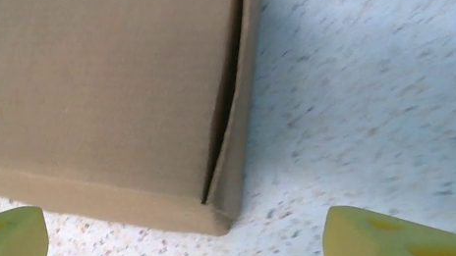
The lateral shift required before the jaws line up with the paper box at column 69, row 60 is 6.6 cm left.
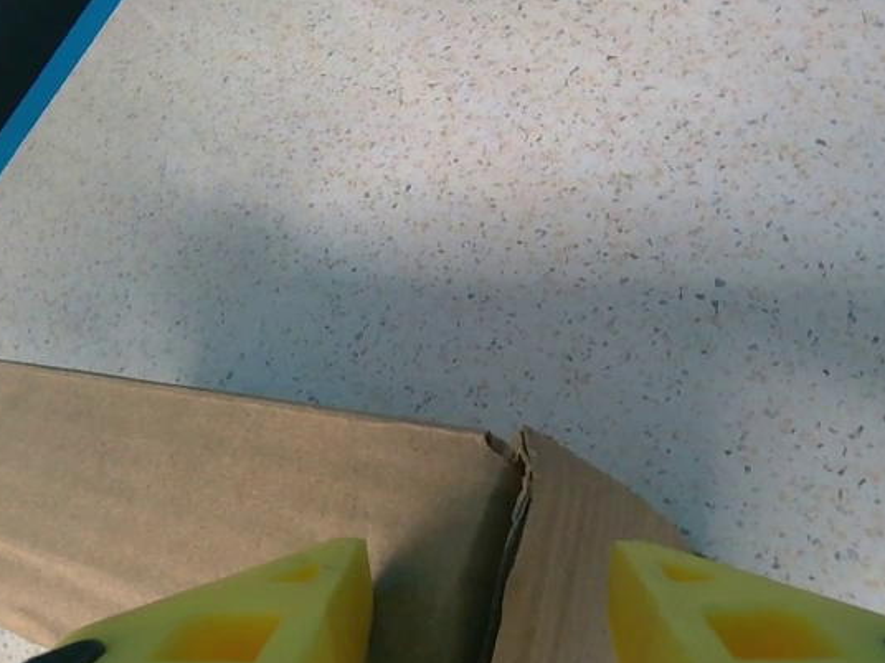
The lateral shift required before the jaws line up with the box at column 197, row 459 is 5.6 cm left.
